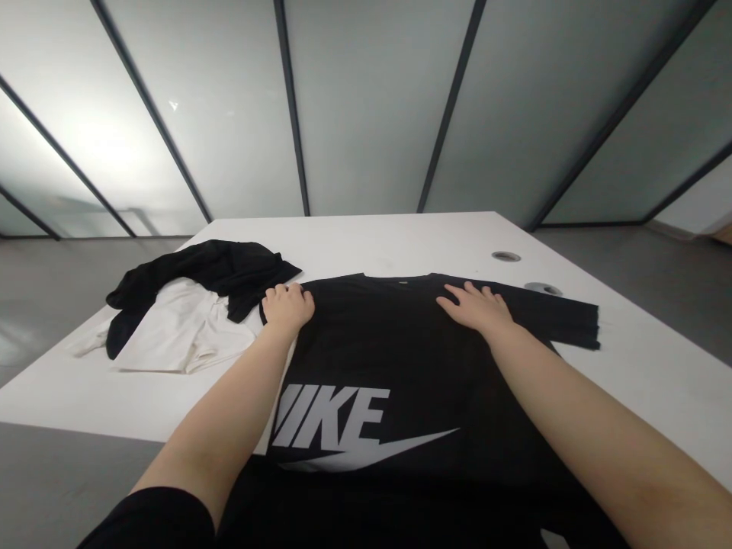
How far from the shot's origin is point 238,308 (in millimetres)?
502

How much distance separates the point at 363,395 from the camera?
0.382 meters

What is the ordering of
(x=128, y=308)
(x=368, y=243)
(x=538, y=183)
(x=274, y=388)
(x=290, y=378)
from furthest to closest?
(x=538, y=183), (x=368, y=243), (x=128, y=308), (x=290, y=378), (x=274, y=388)

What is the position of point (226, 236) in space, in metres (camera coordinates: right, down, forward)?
(-0.511, -0.188, 0.781)

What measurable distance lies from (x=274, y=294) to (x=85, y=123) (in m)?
2.659

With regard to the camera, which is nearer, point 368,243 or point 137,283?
point 137,283

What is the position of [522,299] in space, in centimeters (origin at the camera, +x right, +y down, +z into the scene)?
(33.4, 7.4, 62.1)

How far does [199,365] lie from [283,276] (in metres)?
0.334

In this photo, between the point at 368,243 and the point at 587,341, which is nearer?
the point at 587,341

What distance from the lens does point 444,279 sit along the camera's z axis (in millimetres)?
667

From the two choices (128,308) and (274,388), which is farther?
(128,308)

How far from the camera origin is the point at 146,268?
1.618 feet

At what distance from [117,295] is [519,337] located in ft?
2.701

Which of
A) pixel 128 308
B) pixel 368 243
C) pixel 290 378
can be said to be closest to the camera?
pixel 290 378

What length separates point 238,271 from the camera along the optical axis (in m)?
0.599

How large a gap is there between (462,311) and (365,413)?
1.018ft

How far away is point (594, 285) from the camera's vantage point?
71.0 cm

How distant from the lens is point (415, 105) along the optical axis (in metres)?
1.746

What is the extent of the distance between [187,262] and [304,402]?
1.767 ft

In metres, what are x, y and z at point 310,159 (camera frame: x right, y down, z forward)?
(-0.440, -1.200, 1.815)

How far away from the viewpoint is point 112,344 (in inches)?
15.00

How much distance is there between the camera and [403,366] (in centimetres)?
43.3

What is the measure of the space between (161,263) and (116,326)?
223 millimetres
